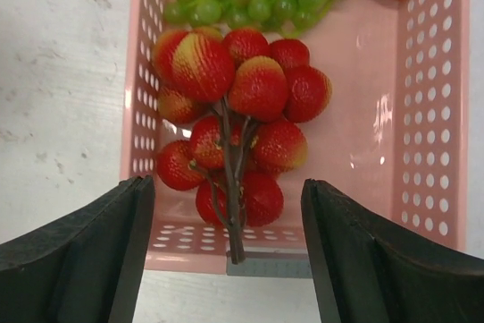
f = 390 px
Where does the basket seen at <388, 136> sit laterally compared with the fingertips? Answer: Right 0.130 meters.
how far do the fingers have to go forward to get to the basket seen at <388, 136> Answer: 0.121 meters.
